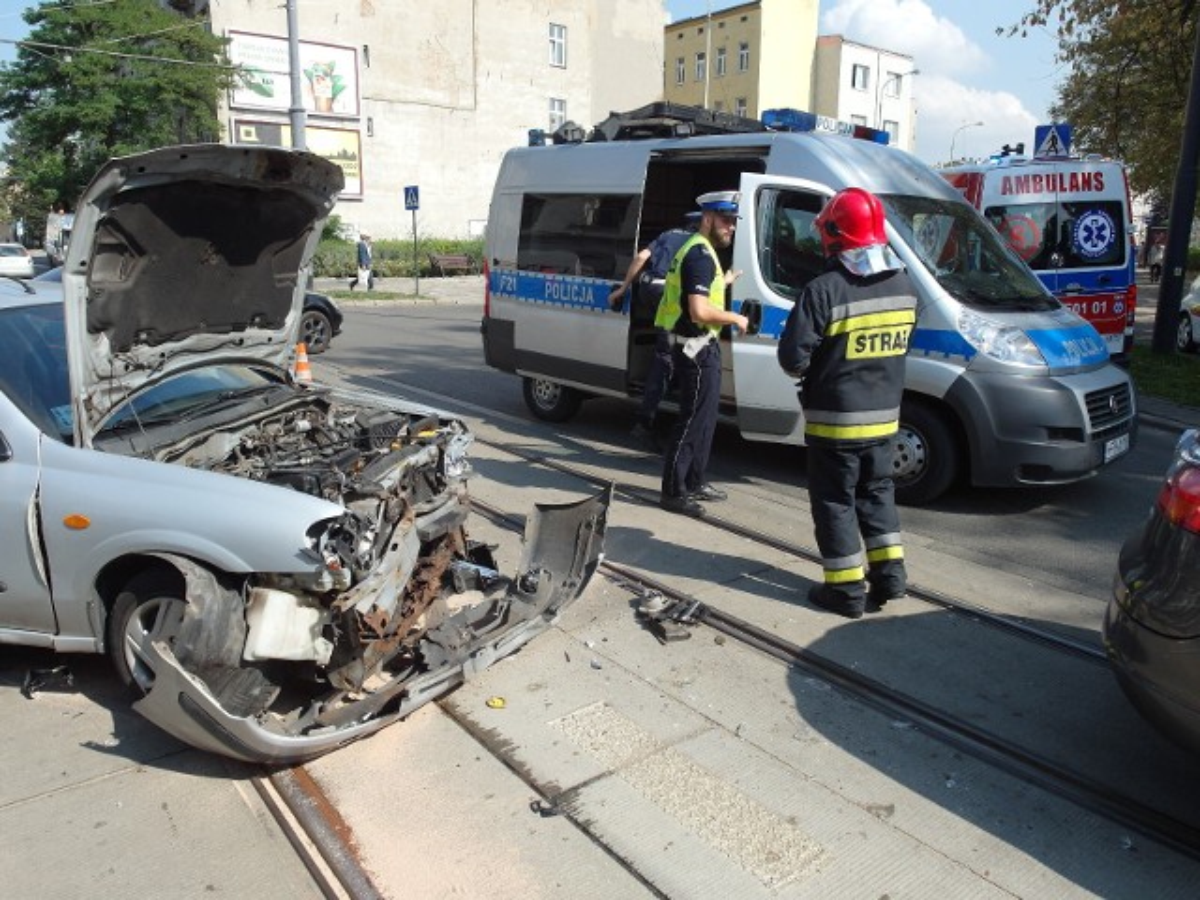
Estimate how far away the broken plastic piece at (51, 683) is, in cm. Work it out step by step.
Edge pixels: (20, 690), (73, 675)
Real size ≈ 23.7 cm
Size in pixels = √((73 − 20)² + (690 − 675)²) = 55 px
Focal length ≈ 930 px
Depth = focal length × real size / size in pixels = 930 × 23.7 / 55 = 400.7 cm
